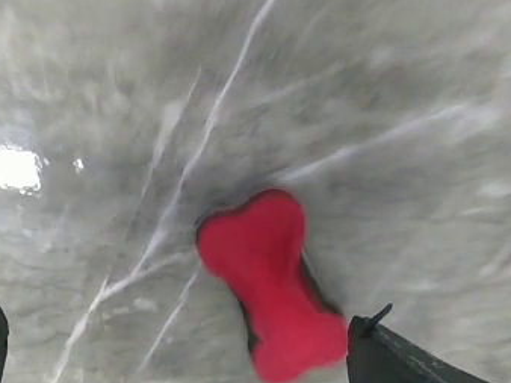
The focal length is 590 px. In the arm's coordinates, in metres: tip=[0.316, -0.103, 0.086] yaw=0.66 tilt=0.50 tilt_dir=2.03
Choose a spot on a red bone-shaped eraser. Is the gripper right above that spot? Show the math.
Red bone-shaped eraser: at (250, 244)
Where the gripper would land: (162, 229)
Offset right in the picture: about 0.028 m
Offset up in the picture: about 0.002 m
Picture right, in the arm's axes = (cos(yaw), sin(yaw)) = (cos(0.66), sin(0.66)) = (0.790, 0.613)
Picture up, in the arm's axes = (-sin(yaw), cos(yaw)) = (-0.613, 0.790)
Move = offset right * picture right + offset up * picture up = 0.028 * (0.790, 0.613) + 0.002 * (-0.613, 0.790) = (0.021, 0.019) m
New position = tip + move = (0.316, -0.103) + (0.021, 0.019) = (0.337, -0.084) m
Length of the move = sqrt(0.021^2 + 0.019^2) = 0.028 m
Lined up (within 0.02 m)? 0.028 >= 0.02, so no
